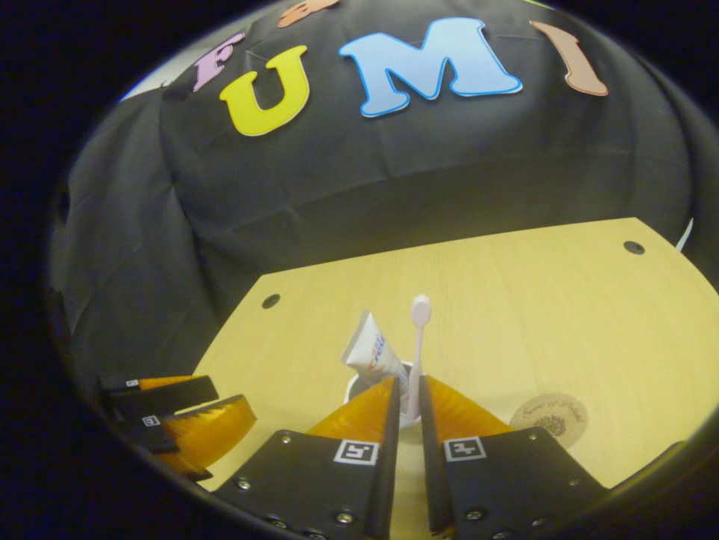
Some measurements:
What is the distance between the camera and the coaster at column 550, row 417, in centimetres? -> About 14 centimetres.
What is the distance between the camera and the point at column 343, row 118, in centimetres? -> About 44 centimetres.
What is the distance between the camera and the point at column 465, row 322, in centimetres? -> About 31 centimetres.
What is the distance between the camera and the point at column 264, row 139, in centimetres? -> About 51 centimetres.
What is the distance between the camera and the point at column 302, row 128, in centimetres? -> About 47 centimetres.
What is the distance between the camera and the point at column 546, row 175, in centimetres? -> About 37 centimetres.
